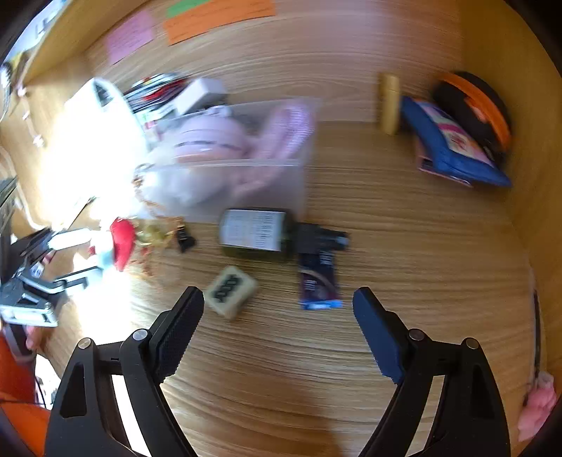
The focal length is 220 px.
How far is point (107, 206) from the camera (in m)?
0.29
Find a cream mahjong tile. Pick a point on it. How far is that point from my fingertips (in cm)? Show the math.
Where the fingertips would meet: at (279, 294), depth ≈ 12.9 cm
Cream mahjong tile: at (230, 287), depth ≈ 14.6 cm
Forward = object depth - fingertip depth = 14.6 - 12.9 = 1.7 cm
Right of the fingertips ≈ -3.4 cm
Down from the fingertips ≈ 0.0 cm
Total distance = sqrt(forward^2 + right^2 + down^2) = sqrt(1.7^2 + (-3.4)^2 + 0.0^2) = 3.8 cm
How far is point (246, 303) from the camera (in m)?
0.15
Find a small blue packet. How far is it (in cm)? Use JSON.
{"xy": [318, 281], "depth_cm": 14.9}
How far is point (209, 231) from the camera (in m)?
0.21
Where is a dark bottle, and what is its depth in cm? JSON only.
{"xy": [256, 236], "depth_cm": 14.7}
